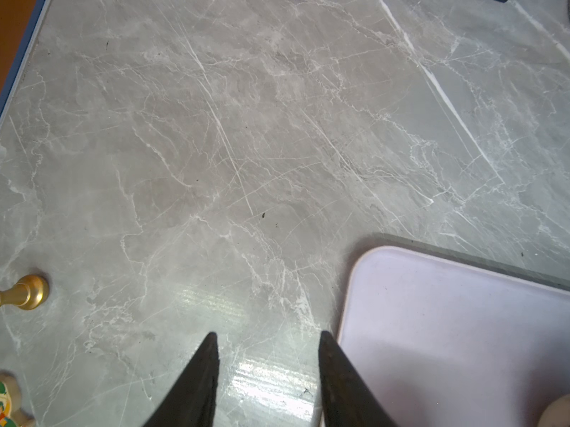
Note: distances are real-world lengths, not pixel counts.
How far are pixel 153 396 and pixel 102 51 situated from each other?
1.066ft

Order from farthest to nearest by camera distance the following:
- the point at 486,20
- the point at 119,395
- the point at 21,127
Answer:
the point at 486,20, the point at 21,127, the point at 119,395

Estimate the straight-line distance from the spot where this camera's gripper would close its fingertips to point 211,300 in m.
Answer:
0.14

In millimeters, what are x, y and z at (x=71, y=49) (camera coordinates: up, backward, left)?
(165, -239, 229)

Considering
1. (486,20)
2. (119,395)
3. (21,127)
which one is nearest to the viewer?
(119,395)

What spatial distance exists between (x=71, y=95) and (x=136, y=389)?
0.28 meters

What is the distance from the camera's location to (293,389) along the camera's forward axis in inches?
8.32

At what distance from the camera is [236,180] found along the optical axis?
230mm

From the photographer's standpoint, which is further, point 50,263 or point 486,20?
point 486,20

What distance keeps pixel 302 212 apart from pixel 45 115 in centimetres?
28.1

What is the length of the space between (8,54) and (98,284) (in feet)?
0.84

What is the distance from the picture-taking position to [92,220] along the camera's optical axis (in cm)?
22.1

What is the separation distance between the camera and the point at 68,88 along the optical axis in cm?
23.4

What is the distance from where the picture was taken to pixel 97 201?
223mm

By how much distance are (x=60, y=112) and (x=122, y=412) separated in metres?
0.28

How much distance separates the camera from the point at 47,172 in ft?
0.74

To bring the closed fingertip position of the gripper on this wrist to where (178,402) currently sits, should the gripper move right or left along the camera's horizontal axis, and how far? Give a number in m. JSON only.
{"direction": "left", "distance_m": 0.022}

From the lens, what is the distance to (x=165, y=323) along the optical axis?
0.21 meters

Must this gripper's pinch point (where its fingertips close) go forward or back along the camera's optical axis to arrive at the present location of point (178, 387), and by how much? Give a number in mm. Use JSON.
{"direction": "back", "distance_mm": 30}

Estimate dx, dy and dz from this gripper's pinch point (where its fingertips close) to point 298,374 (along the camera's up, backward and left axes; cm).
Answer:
(-8.3, -11.7, -1.7)

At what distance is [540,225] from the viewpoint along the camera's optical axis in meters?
0.23

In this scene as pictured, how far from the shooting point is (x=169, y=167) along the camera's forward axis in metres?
0.23

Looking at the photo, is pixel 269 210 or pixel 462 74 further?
pixel 462 74

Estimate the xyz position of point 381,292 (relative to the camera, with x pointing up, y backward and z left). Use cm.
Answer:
(-6.6, -22.0, -8.5)

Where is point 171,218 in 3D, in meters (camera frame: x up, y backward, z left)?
(-0.005, -0.224, 0.110)

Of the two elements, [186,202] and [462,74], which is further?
[462,74]

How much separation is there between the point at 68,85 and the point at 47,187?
10.3 centimetres
